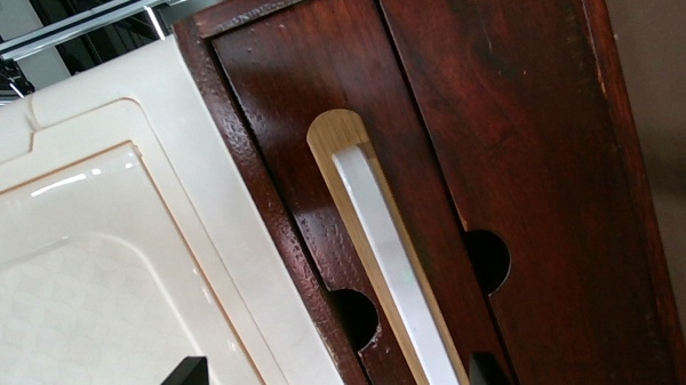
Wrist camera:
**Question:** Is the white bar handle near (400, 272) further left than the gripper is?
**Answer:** nope

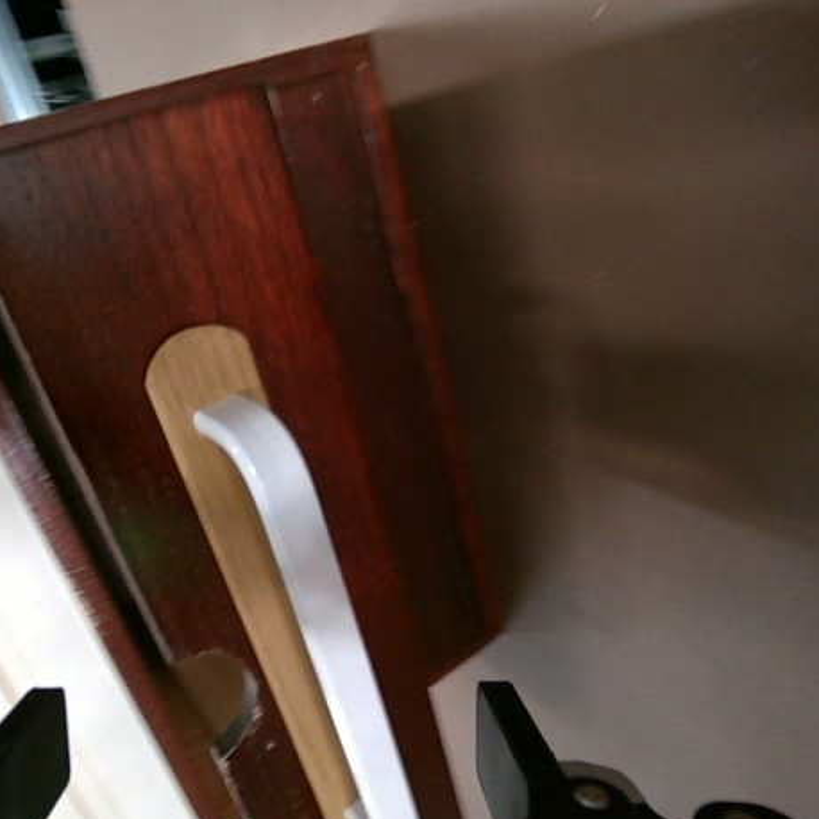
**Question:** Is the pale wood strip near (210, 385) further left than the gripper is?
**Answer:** yep

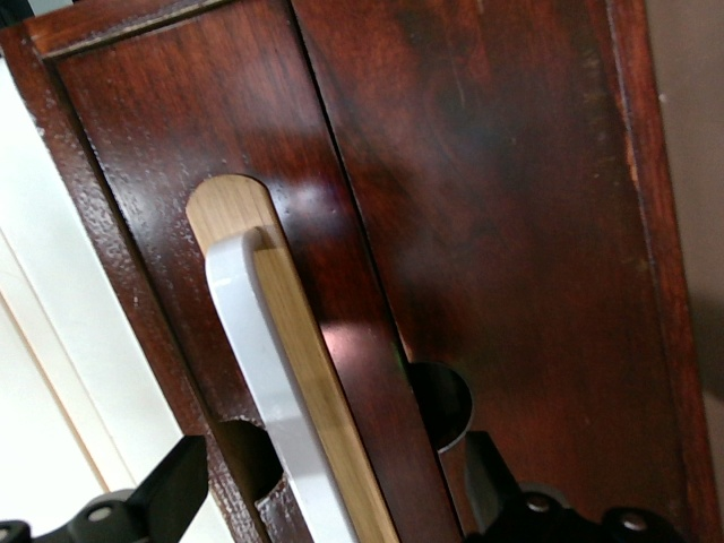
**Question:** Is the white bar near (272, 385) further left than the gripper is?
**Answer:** yep

